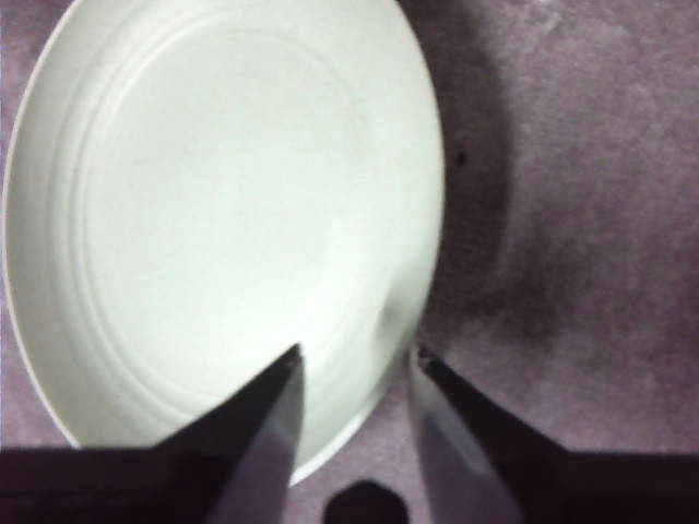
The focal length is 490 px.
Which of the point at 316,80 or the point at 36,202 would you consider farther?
the point at 36,202

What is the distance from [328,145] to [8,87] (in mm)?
207

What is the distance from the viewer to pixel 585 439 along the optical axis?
0.435ft

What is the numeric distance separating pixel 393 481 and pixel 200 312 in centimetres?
9.6

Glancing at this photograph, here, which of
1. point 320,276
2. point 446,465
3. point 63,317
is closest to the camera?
point 446,465

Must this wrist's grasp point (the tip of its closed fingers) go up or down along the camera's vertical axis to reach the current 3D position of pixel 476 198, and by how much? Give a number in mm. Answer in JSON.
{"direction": "up", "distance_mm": 45}

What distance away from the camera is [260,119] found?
18.1cm

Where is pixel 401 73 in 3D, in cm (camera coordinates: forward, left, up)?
(13.9, -1.2, 5.3)

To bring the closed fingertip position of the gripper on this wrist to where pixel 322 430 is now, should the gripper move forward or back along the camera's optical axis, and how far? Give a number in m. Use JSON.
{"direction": "forward", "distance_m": 0.021}

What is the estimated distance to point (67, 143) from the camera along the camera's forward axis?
214 mm

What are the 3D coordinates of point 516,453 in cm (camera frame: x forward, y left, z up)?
(8.0, -2.5, -3.1)

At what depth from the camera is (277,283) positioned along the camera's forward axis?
0.18 metres

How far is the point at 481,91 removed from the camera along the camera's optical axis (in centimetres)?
14.8

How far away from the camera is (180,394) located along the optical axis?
0.654 ft

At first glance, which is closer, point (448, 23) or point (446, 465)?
point (446, 465)

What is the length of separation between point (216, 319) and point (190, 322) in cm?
1.4

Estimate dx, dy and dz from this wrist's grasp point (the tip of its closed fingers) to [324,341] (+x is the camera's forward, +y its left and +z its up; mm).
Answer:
(34, 11, -2)

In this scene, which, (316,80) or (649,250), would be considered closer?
(649,250)

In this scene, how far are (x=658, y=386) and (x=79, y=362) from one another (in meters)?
0.21

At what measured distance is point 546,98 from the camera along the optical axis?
0.14 metres

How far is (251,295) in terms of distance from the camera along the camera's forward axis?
182 millimetres

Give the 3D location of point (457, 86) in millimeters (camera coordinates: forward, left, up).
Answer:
(151, -30, 53)

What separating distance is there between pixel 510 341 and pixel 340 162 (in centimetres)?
7.9

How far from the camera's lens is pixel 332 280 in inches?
6.56

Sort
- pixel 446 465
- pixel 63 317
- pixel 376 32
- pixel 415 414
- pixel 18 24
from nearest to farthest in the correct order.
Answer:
1. pixel 446 465
2. pixel 415 414
3. pixel 376 32
4. pixel 63 317
5. pixel 18 24

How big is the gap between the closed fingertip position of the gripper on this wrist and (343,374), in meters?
0.03

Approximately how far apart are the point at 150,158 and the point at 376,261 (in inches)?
4.50
